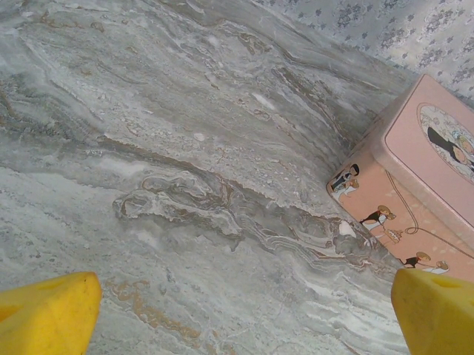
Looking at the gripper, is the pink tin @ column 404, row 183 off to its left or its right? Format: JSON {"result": "right"}
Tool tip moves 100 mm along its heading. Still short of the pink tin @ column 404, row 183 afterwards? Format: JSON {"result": true}
